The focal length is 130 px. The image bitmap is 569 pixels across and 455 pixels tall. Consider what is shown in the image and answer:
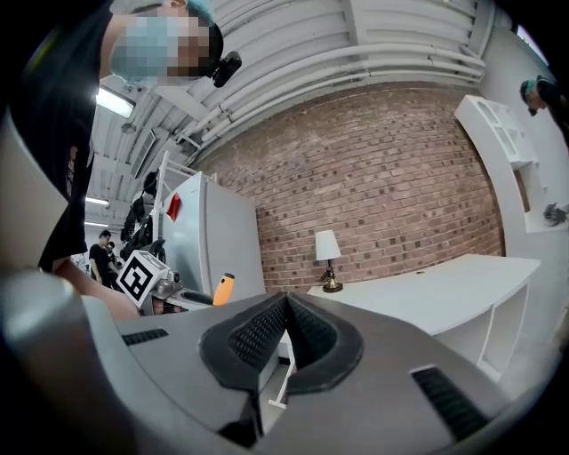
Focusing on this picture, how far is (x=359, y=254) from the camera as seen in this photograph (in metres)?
0.860

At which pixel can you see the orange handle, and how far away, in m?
(223,289), 0.212 m

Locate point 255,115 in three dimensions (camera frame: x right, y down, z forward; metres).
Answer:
(-0.381, -1.312, 1.361)

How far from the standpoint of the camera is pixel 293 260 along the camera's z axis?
1.039 metres

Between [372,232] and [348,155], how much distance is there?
0.632 meters

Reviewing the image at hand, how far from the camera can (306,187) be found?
3.535 feet

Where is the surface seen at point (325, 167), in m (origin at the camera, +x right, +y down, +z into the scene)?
(0.321, -0.449, 1.033)

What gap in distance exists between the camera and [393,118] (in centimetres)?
83.6

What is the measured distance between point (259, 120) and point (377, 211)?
1.667 m

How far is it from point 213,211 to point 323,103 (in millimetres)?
1507

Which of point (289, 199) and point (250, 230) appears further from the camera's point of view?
point (289, 199)

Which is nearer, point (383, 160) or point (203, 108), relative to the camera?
point (383, 160)

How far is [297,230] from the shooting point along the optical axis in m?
1.061

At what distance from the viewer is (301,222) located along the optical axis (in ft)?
3.462

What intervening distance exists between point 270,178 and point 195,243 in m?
0.879

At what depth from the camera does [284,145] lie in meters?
1.219

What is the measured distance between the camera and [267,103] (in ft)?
3.817

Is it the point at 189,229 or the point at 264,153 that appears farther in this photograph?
the point at 264,153
